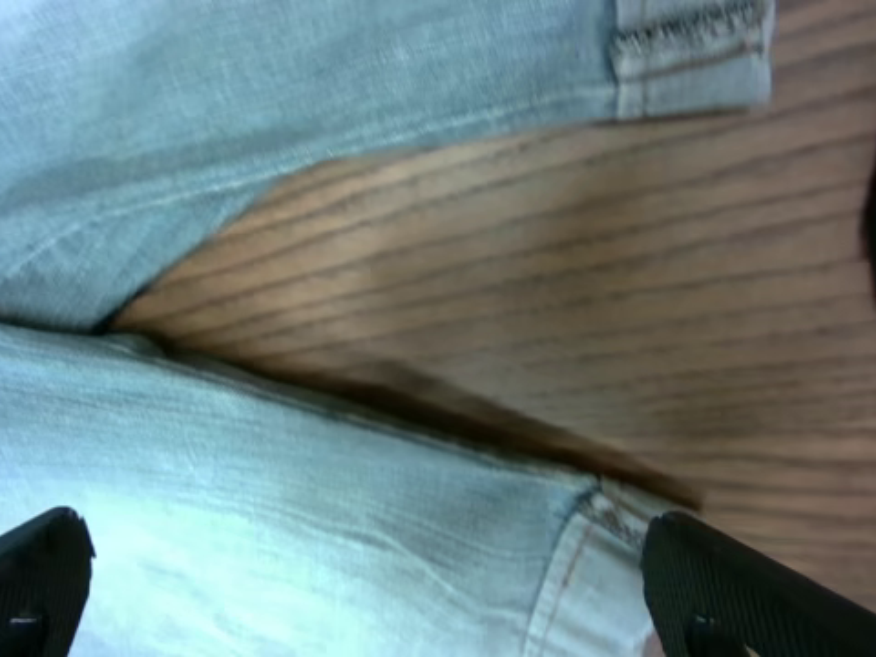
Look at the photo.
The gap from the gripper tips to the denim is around 19.7 centimetres.
